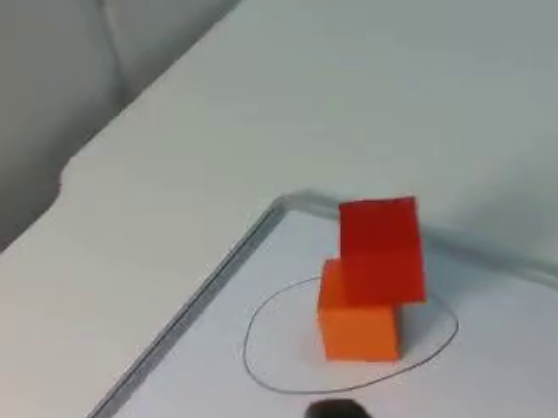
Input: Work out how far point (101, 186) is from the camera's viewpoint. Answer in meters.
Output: About 0.906 m
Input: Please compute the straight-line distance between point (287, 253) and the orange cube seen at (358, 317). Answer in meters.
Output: About 0.132 m
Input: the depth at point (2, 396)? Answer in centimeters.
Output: About 73.9 cm
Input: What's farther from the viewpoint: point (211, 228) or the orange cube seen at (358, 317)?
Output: Point (211, 228)
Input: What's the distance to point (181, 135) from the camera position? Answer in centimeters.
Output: About 94.2 cm
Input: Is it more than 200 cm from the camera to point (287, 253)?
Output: Nope
